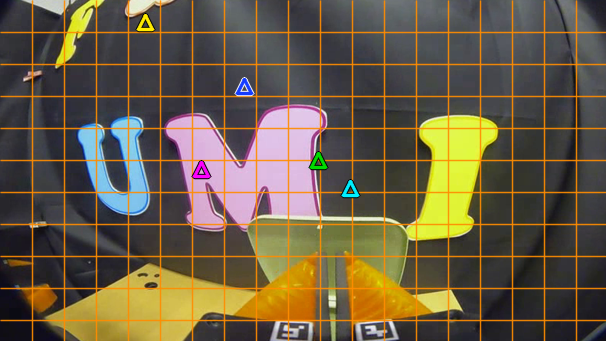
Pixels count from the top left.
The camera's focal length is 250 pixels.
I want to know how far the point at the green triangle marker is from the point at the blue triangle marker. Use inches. 7.9 in
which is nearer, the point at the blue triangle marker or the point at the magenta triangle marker The point at the blue triangle marker
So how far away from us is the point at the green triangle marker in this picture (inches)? 16.7 in
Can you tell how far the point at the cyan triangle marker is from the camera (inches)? 17.0 in
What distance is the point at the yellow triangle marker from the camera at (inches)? 15.2 in
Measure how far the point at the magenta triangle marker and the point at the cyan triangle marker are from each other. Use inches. 11.6 in
